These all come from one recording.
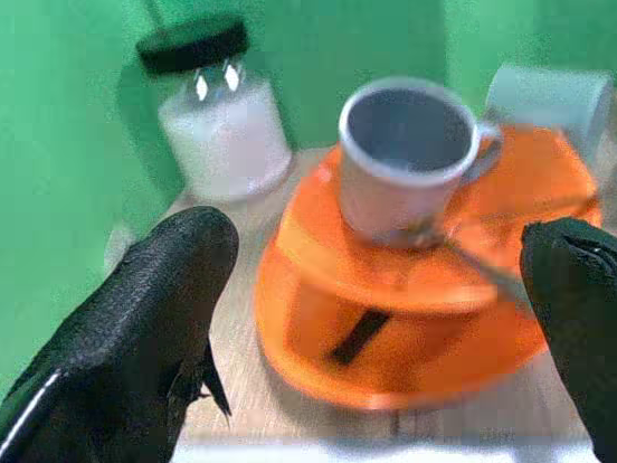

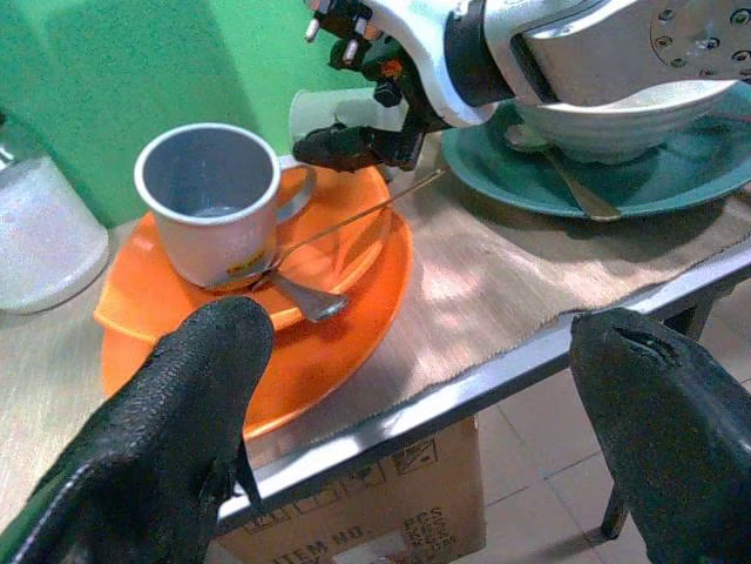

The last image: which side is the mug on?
left
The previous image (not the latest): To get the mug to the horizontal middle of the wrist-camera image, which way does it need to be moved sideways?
left
